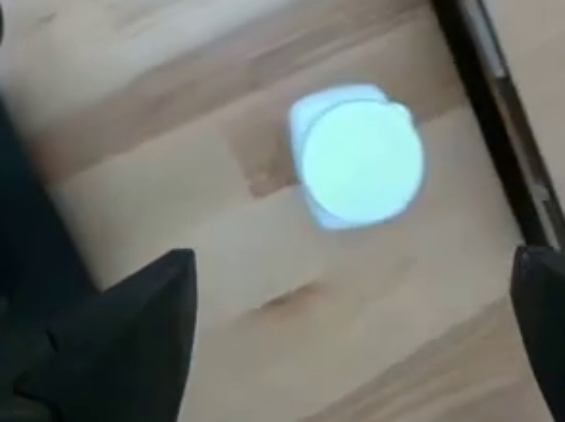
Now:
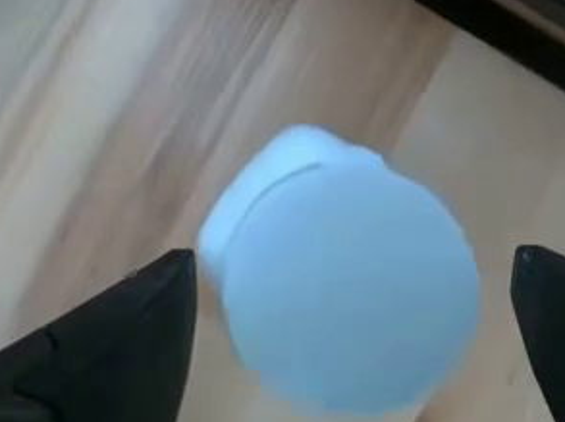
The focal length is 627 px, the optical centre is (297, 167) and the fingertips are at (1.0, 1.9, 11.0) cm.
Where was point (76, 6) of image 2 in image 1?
out of view
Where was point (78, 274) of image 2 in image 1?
[184, 81]
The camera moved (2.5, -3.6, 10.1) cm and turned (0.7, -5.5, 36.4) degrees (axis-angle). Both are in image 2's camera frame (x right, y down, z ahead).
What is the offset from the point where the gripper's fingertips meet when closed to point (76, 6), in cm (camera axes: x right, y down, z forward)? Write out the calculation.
Same point in image 1: out of view, so can't triangulate
Depth by eye ≈ 17.5 cm
Right of the camera = (x - centre x) × depth / focal length = (76 - 297) × 17.5 / 627 = -6.2 cm
Down from the camera = (y - centre y) × depth / focal length = (6 - 167) × 17.5 / 627 = -4.5 cm
From the fingertips = (right, down, depth) - fingertips = (-6.2, -4.5, 17.5) - (1.0, 1.9, 11.0) = (-7.2, -6.4, 6.5) cm
Between the fingers? no
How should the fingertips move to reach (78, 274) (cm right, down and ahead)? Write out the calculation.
Same point in image 1: (184, 81)
Lens distortion: small
With the camera's turn undone = (184, 81) rotated by (-0.7, 5.5, -36.4) degrees = (215, 154)
Parallax in x = 215 - 78 = 137 px
Pixels from centre = 215 - 297 = -82 px
Depth = (focal length × move right - pixels from centre × move ahead) / parallax = (627 × 2.5 - (-82) × 10.1) / 137 = (1567.5 - (-828.2)) / 137 = 2395.7 / 137 = 17.5 cm
Right of the camera = (x - centre x) × depth / focal length = (78 - 297) × 17.5 / 627 = -6.1 cm
Down from the camera = (y - centre y) × depth / focal length = (274 - 167) × 17.5 / 627 = 3.0 cm
From the fingertips = (right, down, depth) - fingertips = (-6.1, 3.0, 17.5) - (1.0, 1.9, 11.0) = (-7.1, 1.1, 6.5) cm
Between the fingers? no
